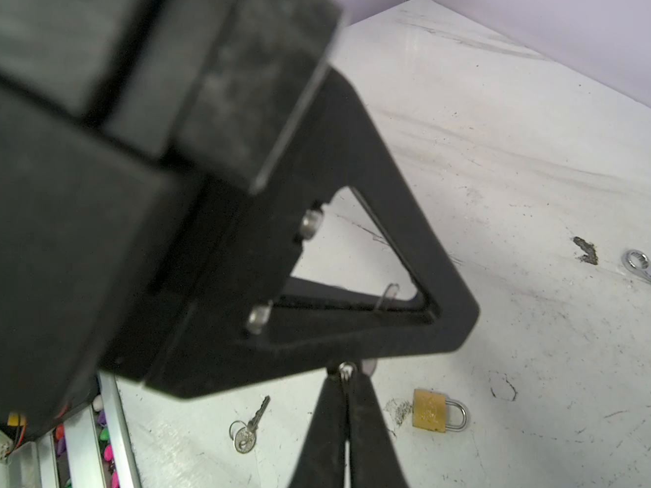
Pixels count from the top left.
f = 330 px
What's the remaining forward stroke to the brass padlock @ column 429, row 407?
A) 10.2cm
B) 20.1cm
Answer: A
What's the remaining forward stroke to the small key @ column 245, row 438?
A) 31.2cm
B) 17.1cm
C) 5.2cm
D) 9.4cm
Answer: D
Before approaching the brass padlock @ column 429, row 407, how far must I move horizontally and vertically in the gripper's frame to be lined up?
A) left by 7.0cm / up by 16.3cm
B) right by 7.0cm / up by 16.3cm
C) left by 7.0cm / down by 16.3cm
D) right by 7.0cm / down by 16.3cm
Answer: D
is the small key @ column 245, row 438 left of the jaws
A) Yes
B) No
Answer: A
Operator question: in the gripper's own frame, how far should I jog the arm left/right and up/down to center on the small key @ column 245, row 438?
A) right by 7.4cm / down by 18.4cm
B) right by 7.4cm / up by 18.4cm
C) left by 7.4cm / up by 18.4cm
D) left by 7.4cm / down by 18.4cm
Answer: D
